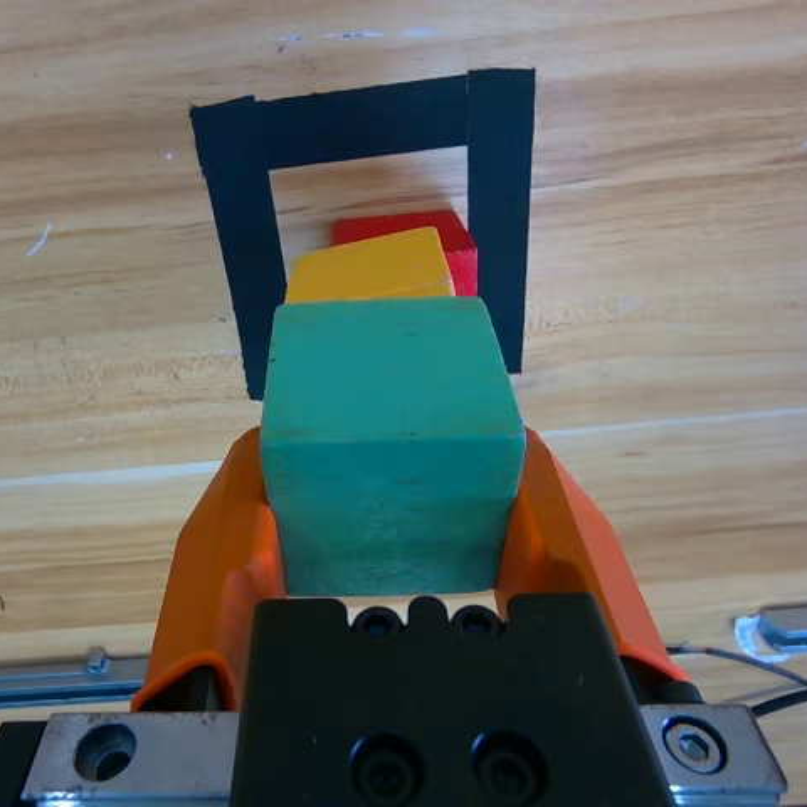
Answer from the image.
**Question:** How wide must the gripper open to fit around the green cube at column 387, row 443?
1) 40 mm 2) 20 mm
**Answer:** 1

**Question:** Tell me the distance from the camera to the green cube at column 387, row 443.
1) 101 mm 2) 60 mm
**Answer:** 1

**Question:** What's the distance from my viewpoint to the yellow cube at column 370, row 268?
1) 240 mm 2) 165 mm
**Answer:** 2

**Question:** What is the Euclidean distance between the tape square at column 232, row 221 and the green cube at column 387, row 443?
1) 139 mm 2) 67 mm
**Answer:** 1

